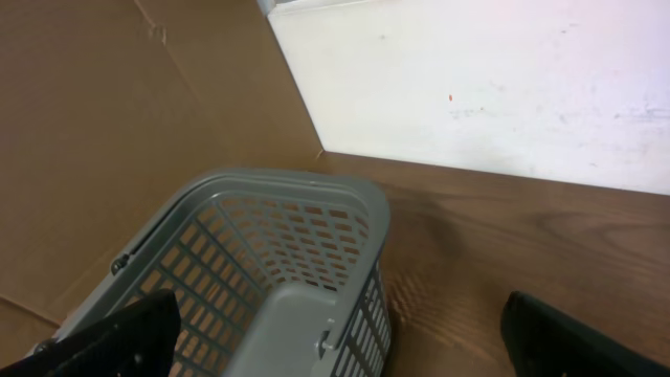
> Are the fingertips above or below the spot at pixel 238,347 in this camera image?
Above
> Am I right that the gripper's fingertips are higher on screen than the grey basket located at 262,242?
No
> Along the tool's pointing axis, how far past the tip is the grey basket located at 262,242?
Approximately 36.0 centimetres
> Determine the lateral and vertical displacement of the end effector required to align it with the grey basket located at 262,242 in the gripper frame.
11.5 centimetres left, 23.0 centimetres down
